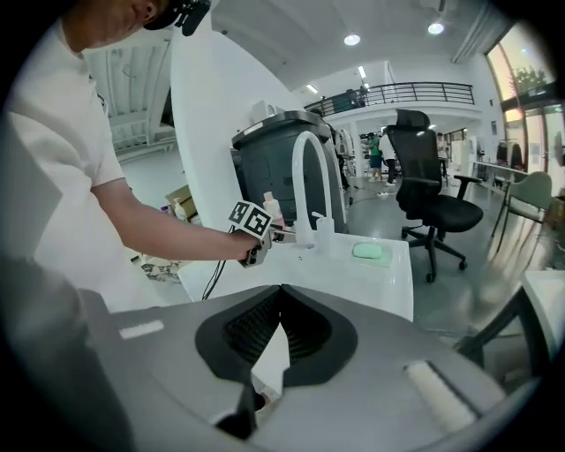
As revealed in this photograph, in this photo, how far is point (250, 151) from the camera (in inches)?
28.27

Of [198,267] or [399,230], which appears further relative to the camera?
[399,230]

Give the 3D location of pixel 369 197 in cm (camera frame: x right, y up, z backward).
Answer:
(172.4, 51.6, -238.4)

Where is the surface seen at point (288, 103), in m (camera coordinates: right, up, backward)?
(0.096, 2.521, -2.255)

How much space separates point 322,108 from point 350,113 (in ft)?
3.995

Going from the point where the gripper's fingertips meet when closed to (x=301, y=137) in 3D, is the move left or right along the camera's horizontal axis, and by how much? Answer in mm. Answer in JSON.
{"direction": "right", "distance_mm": 37}

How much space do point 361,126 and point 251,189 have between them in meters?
5.558

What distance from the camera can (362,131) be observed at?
4007 mm

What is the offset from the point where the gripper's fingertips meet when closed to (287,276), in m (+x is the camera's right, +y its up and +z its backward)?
(0.018, -0.104, -0.264)

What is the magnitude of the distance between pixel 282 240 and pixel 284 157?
1.534ft

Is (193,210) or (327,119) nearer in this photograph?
(193,210)

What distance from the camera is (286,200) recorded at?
716mm

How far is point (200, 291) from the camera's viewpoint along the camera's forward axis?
0.351 metres

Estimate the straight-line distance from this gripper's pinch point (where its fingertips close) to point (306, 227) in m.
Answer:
0.116

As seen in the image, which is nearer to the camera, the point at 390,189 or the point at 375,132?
the point at 390,189

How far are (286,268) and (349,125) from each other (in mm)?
5877

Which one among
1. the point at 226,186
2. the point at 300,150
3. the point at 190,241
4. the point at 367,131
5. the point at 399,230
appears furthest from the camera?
the point at 367,131

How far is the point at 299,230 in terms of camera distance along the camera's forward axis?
20.6 cm

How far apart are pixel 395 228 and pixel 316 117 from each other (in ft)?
4.905

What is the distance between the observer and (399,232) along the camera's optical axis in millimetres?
1209

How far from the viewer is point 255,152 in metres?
0.701

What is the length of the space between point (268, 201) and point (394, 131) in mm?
1094

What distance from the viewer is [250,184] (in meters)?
0.807

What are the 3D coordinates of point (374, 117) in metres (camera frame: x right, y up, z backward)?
(3.248, 3.755, -3.447)

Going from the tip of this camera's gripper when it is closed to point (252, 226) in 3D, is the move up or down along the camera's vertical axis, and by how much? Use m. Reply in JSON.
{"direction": "up", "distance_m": 0.045}

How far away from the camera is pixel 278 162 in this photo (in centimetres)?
65.5

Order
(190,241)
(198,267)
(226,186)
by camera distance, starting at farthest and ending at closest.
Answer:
1. (226,186)
2. (198,267)
3. (190,241)
